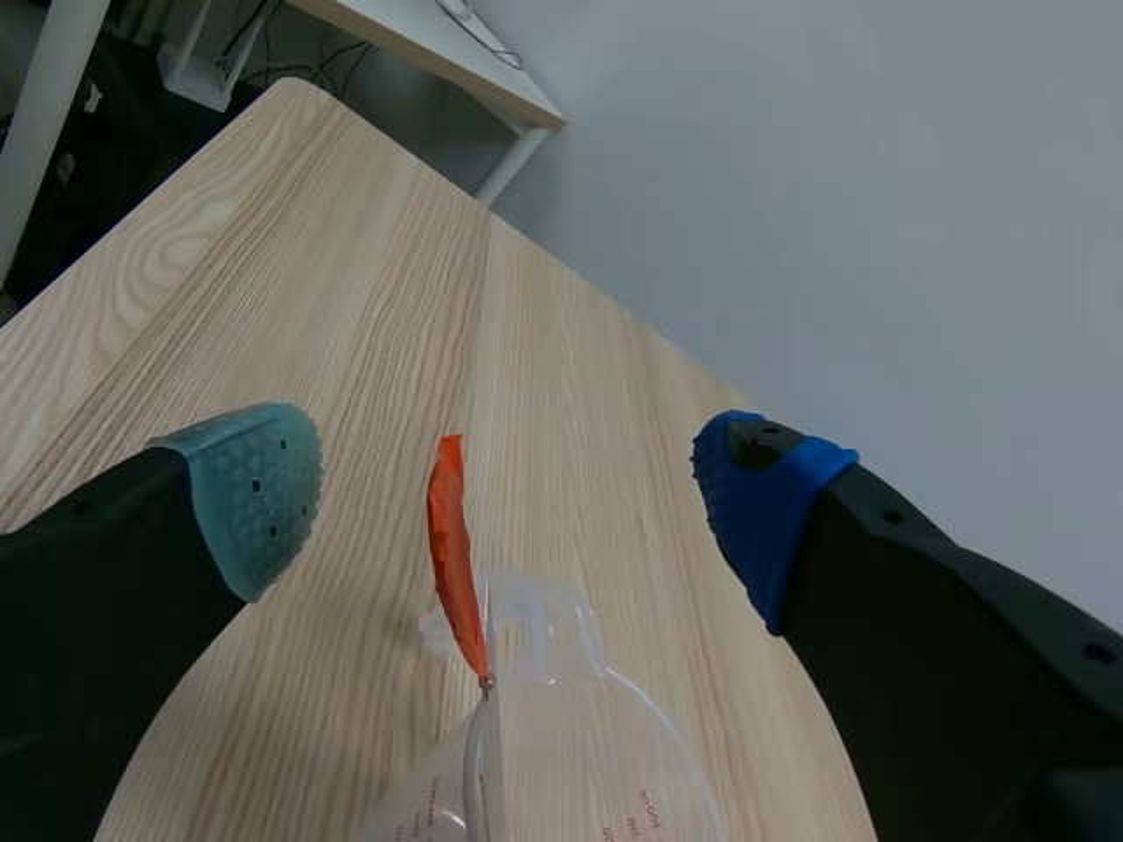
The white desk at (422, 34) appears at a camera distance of 87.2 cm.
